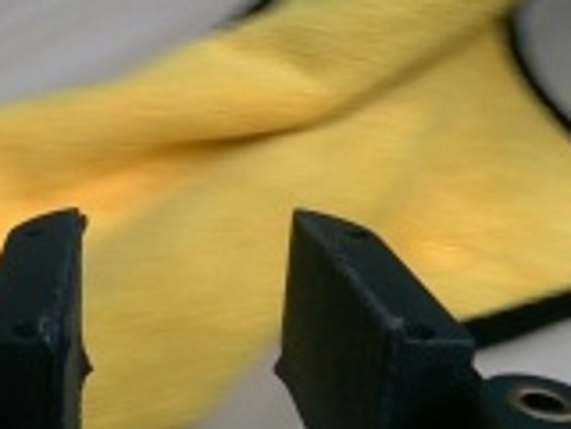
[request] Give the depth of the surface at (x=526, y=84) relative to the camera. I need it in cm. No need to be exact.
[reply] 33
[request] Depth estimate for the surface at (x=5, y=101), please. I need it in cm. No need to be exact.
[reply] 25
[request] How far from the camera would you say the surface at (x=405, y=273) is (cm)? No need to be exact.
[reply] 9
